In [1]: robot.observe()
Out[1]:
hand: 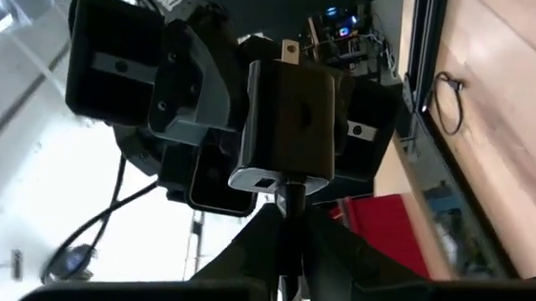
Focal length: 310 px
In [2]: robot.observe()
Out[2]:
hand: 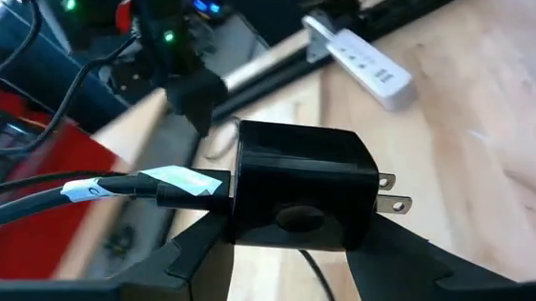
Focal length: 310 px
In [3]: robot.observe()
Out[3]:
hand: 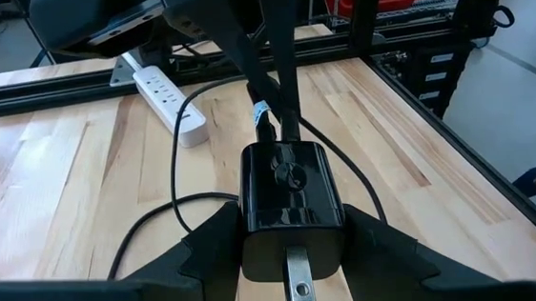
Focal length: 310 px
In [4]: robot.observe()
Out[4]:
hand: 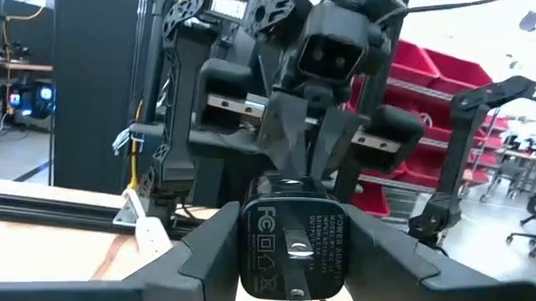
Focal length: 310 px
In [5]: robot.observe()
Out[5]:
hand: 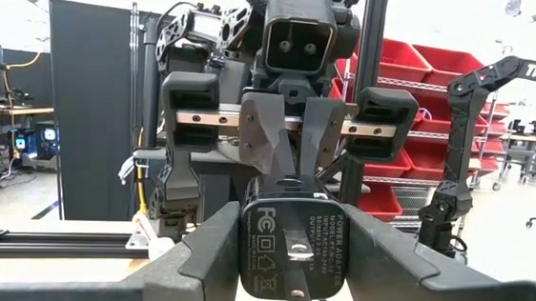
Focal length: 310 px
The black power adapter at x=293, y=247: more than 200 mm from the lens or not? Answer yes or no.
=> No.
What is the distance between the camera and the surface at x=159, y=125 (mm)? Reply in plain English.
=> Its depth is about 1032 mm.
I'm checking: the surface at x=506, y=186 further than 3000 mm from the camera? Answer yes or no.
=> Yes.
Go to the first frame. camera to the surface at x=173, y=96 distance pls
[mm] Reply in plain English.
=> Looks like 157 mm.
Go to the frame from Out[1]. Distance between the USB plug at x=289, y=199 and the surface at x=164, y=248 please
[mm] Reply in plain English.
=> Close to 4015 mm.
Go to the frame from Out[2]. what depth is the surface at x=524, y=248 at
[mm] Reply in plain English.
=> Depth: 230 mm.
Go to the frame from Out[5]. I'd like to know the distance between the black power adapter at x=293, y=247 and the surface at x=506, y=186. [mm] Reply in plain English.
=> Somewhere around 6942 mm.
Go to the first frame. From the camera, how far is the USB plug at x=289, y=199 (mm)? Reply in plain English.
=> Roughly 99 mm.
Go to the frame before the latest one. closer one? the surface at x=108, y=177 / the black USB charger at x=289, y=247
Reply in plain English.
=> The nearer one is the black USB charger at x=289, y=247.
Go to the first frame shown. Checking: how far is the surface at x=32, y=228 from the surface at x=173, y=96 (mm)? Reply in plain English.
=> The distance is about 3182 mm.
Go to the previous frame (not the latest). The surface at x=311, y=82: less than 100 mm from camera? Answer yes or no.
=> No.
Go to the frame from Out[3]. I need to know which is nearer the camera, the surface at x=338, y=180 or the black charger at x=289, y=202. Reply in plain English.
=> The black charger at x=289, y=202 is closer to the camera.
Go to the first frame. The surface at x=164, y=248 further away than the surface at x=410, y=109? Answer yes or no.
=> Yes.
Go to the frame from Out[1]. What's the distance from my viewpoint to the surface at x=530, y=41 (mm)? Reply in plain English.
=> I'd estimate 297 mm.
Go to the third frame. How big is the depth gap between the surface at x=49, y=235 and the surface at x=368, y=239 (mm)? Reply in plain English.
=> It's 239 mm deeper.
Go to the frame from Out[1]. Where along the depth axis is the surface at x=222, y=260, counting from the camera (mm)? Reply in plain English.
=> I'd estimate 65 mm.
